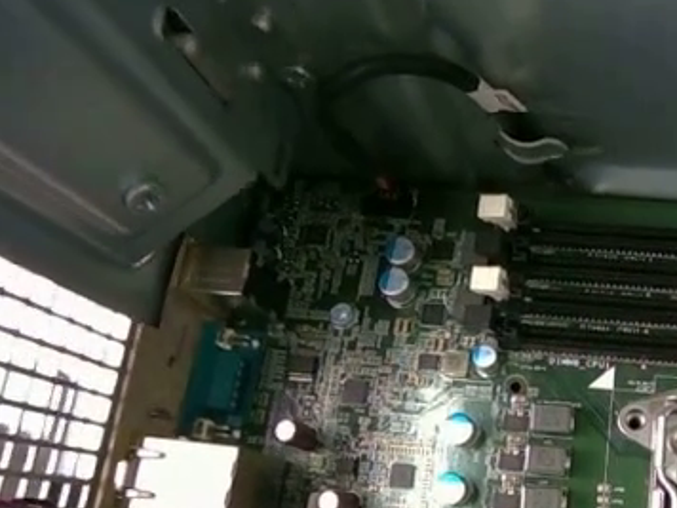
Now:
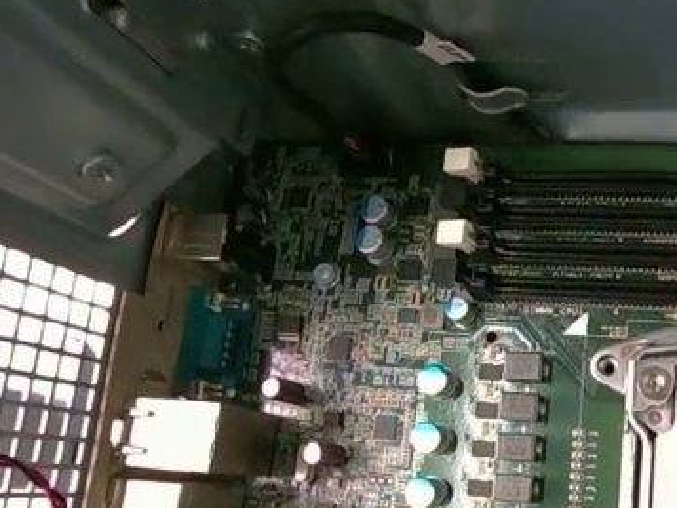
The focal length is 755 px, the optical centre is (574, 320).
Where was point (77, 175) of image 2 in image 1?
[120, 203]
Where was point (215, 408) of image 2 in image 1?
[233, 451]
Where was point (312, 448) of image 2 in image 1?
[328, 496]
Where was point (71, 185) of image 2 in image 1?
[110, 213]
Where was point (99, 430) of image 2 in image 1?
[106, 472]
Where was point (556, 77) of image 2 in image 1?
[598, 132]
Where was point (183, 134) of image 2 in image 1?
[227, 165]
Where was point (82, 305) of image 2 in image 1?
[99, 337]
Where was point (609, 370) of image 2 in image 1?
[635, 425]
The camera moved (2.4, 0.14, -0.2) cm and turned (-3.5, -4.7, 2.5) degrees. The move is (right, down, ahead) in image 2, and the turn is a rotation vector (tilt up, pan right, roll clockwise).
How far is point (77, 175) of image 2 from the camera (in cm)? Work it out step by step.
In image 1: (120, 203)
Lens distortion: too large to triangulate
Depth by eye: about 15.0 cm
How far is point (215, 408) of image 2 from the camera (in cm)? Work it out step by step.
In image 1: (233, 451)
Lens distortion: small
With the camera's turn undone = (233, 451) rotated by (3.5, 4.7, -2.5) degrees = (312, 413)
Parallax in x = 312 - 215 = 97 px
Pixels from centre = 312 - 574 = -262 px
Depth = (focal length * move right - pixels from centre * move ahead) / parallax = (755 * 2.4 - (-262) * (-0.2)) / 97 = (1812 - 52.4) / 97 = 1759.6 / 97 = 18.1 cm
